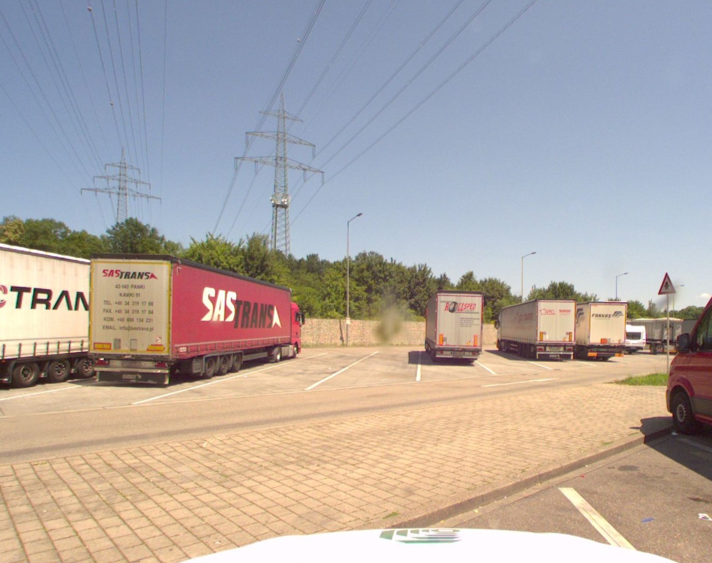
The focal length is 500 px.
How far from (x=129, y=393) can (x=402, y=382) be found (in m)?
8.83

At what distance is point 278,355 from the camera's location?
88.7 feet

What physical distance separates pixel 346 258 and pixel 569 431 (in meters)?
51.2

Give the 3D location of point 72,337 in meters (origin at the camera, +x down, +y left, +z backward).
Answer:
(1.89, 9.16, -17.44)

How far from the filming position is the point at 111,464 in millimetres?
5715

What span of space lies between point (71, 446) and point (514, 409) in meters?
7.45

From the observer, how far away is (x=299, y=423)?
801 centimetres

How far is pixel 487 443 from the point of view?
6431 millimetres

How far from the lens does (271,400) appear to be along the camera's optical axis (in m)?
12.9

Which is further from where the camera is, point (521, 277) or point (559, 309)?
point (521, 277)

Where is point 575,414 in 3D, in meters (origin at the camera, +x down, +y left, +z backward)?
(2.43, -4.12, -8.63)

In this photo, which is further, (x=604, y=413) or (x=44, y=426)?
(x=44, y=426)

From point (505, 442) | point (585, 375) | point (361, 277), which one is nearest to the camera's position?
point (505, 442)

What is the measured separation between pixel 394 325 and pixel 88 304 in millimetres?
39567

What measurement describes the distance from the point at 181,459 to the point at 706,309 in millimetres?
7531

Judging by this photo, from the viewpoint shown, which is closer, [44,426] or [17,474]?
[17,474]

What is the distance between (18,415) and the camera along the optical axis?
1137cm

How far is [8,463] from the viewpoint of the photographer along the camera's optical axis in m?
5.86

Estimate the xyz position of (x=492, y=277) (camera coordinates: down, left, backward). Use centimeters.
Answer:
(-53, -2054, -7244)

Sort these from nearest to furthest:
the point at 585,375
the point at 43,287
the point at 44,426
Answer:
the point at 44,426 < the point at 43,287 < the point at 585,375

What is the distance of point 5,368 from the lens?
1517cm

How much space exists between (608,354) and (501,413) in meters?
26.2

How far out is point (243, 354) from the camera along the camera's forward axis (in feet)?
71.5
